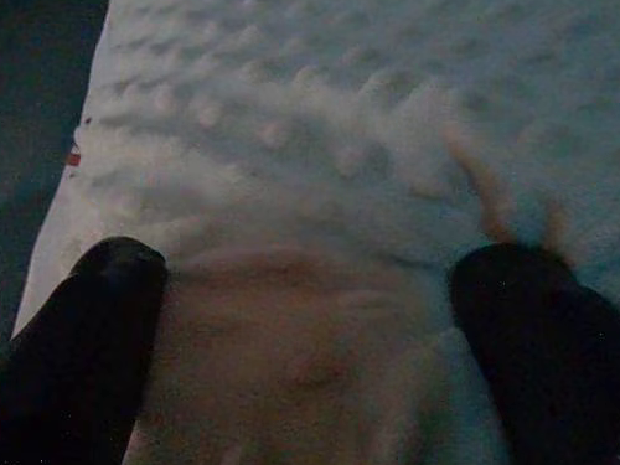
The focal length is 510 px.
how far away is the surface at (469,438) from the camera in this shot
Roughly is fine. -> About 8 cm from the camera.
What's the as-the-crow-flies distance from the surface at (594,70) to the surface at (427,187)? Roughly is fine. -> I get 5 cm.
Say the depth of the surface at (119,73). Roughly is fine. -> About 16 cm.
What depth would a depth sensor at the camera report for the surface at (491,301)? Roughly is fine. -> Somewhere near 9 cm.
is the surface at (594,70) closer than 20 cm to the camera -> Yes
